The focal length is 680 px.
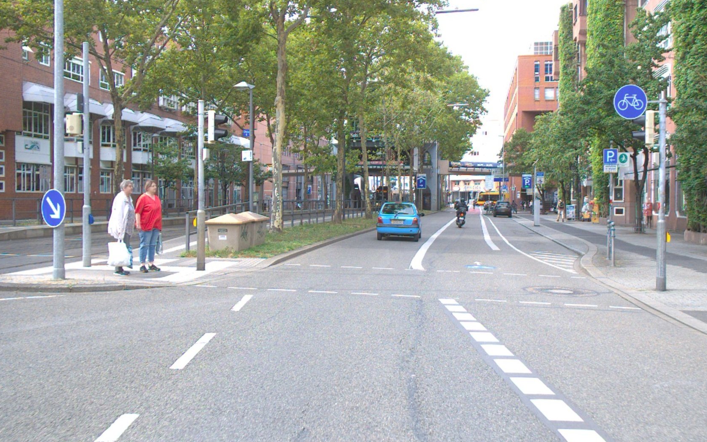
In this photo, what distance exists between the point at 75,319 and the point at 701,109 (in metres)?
19.6

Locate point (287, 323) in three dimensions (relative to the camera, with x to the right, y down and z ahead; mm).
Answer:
(-816, 1199, 8485)

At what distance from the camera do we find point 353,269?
14938mm

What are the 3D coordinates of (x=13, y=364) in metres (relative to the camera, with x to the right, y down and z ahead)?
(-3.03, 1.22, 6.17)

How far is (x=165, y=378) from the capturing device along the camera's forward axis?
5882 millimetres

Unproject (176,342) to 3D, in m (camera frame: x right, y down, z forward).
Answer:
(-1.86, 1.22, 7.24)

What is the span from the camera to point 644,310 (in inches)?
400

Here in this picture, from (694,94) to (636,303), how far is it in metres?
17.6

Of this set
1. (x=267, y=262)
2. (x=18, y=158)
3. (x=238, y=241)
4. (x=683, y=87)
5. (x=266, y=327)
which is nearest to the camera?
(x=266, y=327)

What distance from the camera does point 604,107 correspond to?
2994cm

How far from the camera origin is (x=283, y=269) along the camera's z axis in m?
14.4

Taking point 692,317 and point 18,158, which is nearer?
point 692,317

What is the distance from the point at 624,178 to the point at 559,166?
14548 millimetres

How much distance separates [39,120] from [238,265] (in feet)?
141

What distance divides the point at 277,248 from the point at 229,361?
1168cm

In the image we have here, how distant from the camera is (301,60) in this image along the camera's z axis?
42.3 metres

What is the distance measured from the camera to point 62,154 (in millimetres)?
54196

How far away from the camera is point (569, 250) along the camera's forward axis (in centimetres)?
2182

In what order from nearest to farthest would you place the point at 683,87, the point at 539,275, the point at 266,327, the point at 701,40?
the point at 266,327, the point at 539,275, the point at 701,40, the point at 683,87

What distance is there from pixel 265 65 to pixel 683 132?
28325 millimetres

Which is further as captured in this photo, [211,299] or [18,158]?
[18,158]

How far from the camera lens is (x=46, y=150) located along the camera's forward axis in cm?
5222
